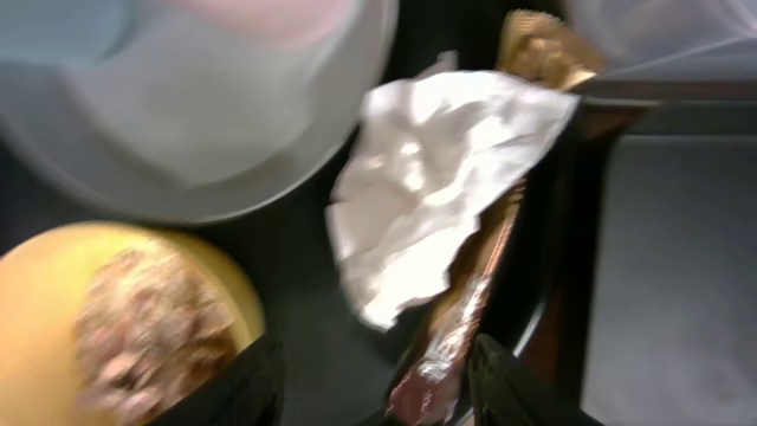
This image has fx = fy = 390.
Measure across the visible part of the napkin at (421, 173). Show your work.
Real size ≈ 5.3 cm
Edges: (361, 129), (477, 214)
Apparent size = √((477 - 361)² + (214 - 129)²) = 144 px
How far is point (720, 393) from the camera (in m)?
0.189
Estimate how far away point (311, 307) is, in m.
0.195
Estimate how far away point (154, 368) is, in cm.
18.1
